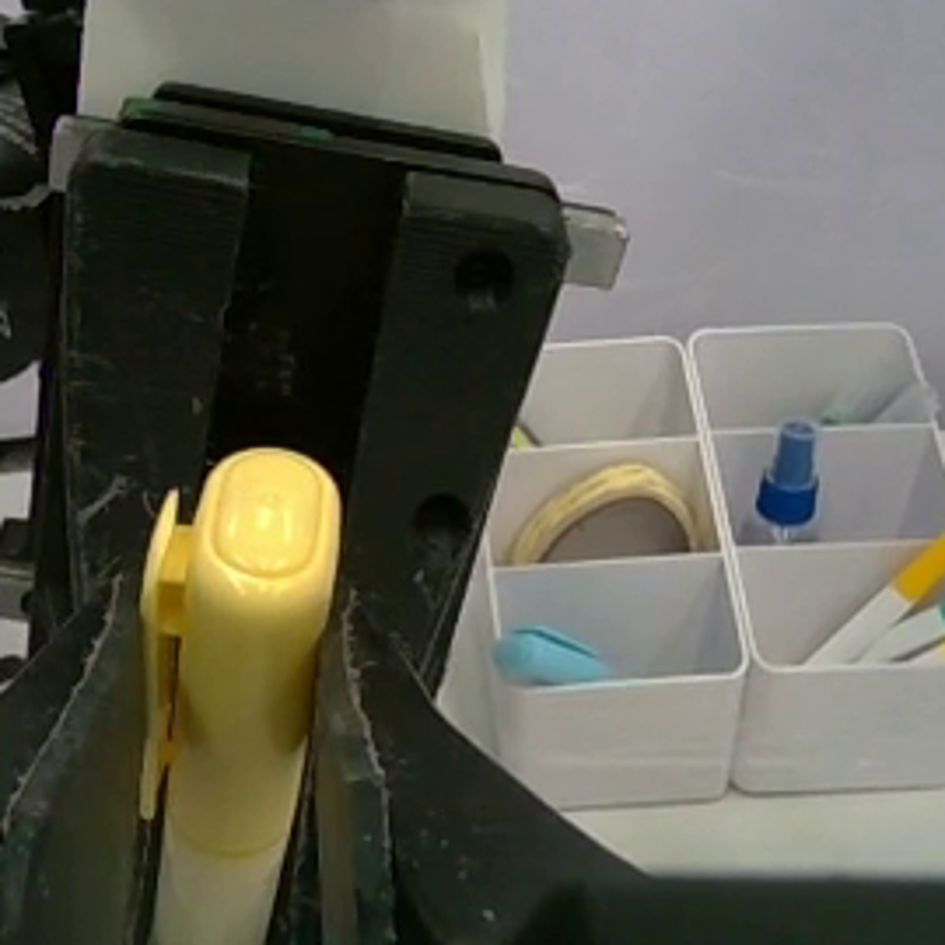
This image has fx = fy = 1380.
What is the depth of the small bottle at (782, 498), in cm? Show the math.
True span ≈ 4.8 cm
Endpoints: (782, 428), (782, 544)
Apparent span = 544 − 428 = 116 px
Depth = focal length × true span ÷ apparent span = 1380 × 4.8 ÷ 116 = 57.1 cm
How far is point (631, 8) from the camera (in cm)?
67.1
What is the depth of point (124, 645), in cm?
12.4
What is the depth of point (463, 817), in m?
0.09
